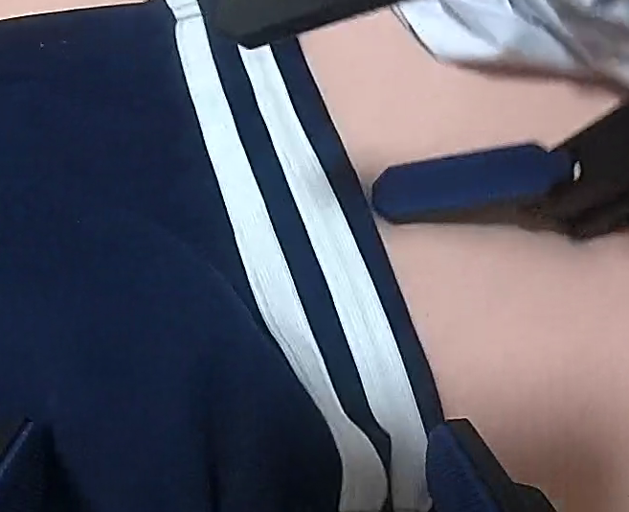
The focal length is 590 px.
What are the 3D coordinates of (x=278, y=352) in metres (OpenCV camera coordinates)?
(-0.009, 0.024, 0.141)

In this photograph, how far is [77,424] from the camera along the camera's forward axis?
0.394 ft

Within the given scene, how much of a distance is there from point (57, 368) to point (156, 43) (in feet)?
0.38

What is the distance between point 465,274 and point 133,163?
10.1 centimetres

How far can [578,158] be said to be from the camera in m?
0.14

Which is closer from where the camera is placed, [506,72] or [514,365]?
[514,365]

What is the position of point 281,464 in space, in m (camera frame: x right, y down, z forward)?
(-0.006, 0.047, 0.124)

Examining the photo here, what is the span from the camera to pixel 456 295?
0.16 meters

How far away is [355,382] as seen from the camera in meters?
0.14

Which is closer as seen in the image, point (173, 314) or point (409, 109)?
point (173, 314)

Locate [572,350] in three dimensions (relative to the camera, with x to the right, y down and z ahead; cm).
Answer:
(7.2, 2.6, 14.9)

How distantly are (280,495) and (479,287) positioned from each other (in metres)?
0.08

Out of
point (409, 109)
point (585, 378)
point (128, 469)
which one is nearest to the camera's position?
point (128, 469)

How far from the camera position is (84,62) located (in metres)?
0.18

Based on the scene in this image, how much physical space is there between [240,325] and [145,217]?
0.140 feet

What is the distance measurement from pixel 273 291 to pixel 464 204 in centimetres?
5.8

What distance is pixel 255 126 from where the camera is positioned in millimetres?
174

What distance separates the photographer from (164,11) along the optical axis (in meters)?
0.19

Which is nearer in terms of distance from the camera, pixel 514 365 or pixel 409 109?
pixel 514 365

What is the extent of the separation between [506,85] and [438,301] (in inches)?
3.39

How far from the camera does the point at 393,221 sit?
165 mm

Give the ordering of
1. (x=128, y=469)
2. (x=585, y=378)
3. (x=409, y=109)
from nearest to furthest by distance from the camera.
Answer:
(x=128, y=469), (x=585, y=378), (x=409, y=109)

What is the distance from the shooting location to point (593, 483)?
134mm
